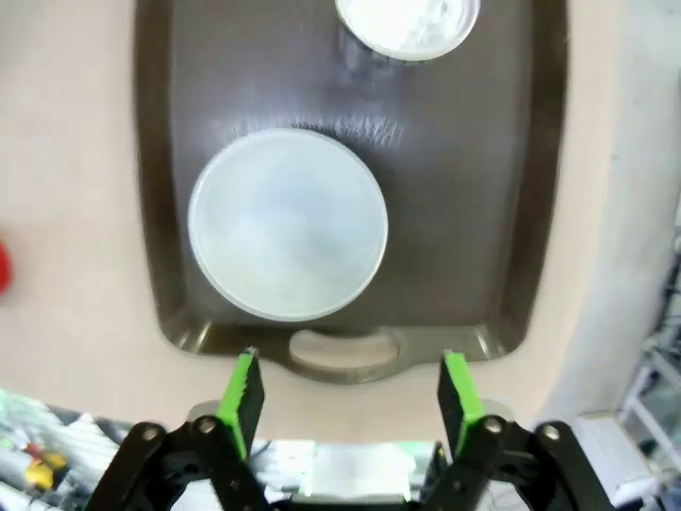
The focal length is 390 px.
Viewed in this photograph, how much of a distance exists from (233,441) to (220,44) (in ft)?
0.777

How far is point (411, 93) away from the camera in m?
0.236

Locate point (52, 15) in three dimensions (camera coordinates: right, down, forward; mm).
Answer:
(-235, -201, 200)

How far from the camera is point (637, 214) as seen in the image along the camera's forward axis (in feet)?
3.845

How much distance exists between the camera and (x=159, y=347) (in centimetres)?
31.5

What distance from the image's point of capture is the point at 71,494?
60.1 centimetres

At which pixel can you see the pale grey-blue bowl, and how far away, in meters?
(287, 225), 0.267 meters

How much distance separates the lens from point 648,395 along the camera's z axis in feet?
4.955

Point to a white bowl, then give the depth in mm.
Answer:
(407, 21), 213 mm

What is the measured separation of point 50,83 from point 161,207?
154 millimetres

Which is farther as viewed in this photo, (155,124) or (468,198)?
(468,198)

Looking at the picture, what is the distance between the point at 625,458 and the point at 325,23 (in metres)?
1.981

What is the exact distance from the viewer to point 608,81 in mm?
231

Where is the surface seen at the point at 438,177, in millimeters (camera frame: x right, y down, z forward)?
(68, -60, 259)

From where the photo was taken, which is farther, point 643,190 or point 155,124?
point 643,190

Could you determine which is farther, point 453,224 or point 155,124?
point 453,224

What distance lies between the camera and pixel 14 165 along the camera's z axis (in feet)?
0.810

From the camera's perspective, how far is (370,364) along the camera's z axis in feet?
0.965

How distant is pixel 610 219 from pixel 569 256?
1.212 meters
